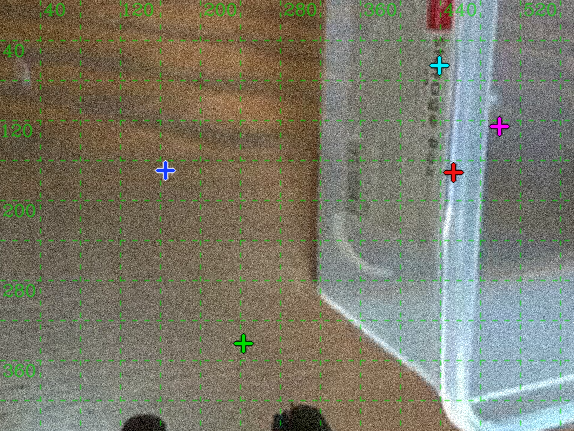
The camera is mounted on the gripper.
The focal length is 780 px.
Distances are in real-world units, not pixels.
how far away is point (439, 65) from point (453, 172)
~30 mm
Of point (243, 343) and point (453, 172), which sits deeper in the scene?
point (243, 343)
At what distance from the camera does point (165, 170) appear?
~272 mm
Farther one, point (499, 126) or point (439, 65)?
point (499, 126)
